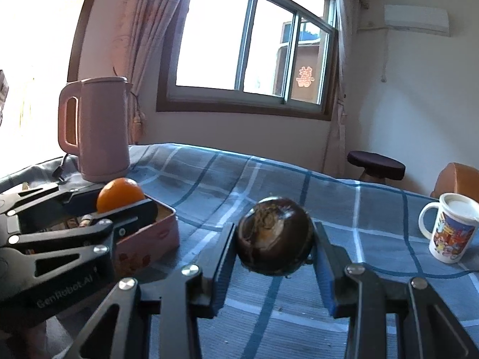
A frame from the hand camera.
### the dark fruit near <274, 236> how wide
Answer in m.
about 0.040 m

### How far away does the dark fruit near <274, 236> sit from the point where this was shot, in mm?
about 98 mm

